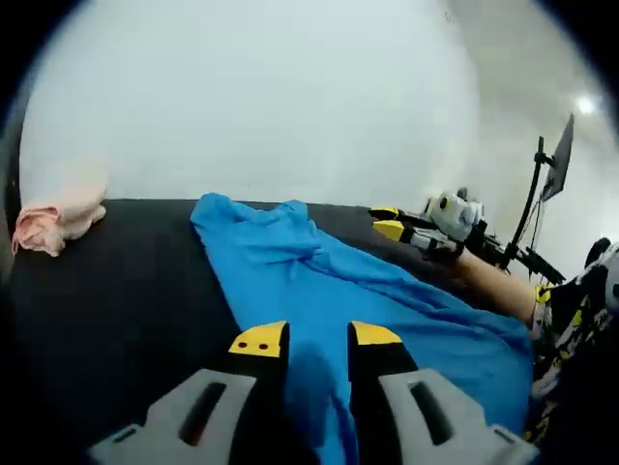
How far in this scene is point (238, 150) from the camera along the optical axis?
44.4 cm

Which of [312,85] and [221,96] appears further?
[312,85]

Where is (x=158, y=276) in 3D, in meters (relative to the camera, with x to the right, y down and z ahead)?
(-0.174, 0.050, 0.176)

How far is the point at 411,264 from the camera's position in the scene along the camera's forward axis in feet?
1.273

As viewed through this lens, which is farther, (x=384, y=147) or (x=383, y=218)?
(x=384, y=147)

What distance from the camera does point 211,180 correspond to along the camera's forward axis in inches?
17.23

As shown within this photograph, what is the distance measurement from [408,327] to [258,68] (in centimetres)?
58.0

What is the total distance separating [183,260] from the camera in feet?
0.719

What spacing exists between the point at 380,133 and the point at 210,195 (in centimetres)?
65.9

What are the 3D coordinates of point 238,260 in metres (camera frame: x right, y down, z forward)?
(-0.090, 0.034, 0.232)

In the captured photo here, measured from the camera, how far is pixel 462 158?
1.442 meters

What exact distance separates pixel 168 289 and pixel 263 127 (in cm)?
42.8

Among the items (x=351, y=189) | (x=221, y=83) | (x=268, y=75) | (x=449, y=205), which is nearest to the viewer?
(x=449, y=205)

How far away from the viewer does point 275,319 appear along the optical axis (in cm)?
17.3

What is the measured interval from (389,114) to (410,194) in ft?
1.645

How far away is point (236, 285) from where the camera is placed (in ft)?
0.636

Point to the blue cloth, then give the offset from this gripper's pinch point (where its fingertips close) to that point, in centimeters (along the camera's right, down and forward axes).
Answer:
(338, 291), offset (3.4, 2.3, 12.2)

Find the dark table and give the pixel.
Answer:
(117, 281)

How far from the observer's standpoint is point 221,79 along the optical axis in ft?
1.082
